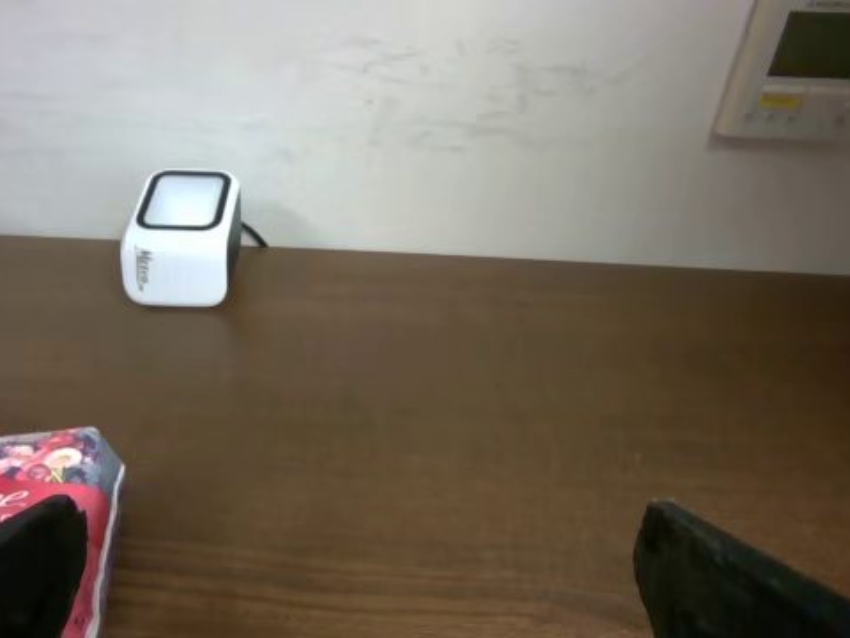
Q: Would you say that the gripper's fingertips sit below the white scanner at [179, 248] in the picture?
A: Yes.
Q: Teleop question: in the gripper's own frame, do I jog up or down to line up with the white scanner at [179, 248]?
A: Down.
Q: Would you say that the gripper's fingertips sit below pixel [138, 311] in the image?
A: Yes.
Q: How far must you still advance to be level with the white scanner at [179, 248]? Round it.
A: 15 in.
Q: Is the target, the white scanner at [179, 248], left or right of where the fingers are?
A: Left.
